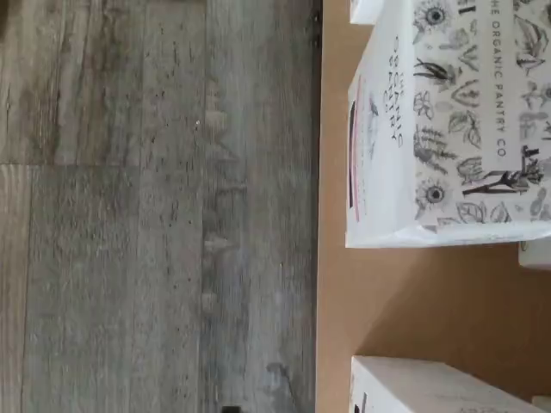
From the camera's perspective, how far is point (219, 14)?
1.296ft

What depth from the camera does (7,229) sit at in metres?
0.375

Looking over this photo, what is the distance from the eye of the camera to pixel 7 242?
0.375 m

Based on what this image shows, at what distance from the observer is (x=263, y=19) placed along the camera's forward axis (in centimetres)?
39.6

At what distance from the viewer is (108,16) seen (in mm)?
393
